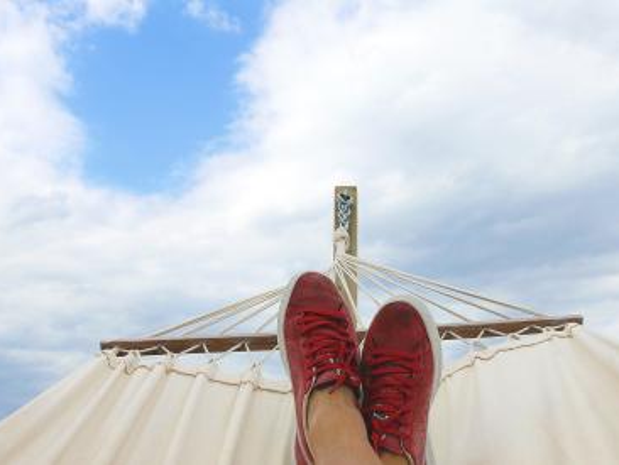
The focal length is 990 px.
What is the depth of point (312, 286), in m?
1.652
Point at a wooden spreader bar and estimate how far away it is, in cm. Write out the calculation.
Pixel: (273, 339)
Endpoints: (100, 345), (580, 322)
Size in the image = √((580 − 100)² + (345 − 322)²) = 481 px
Real size ≈ 118.0 cm
Distance = focal length × real size ÷ size in the image = 990 × 118.0 ÷ 481 = 242.9 cm
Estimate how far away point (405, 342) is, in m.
1.560
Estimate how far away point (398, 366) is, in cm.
153.8
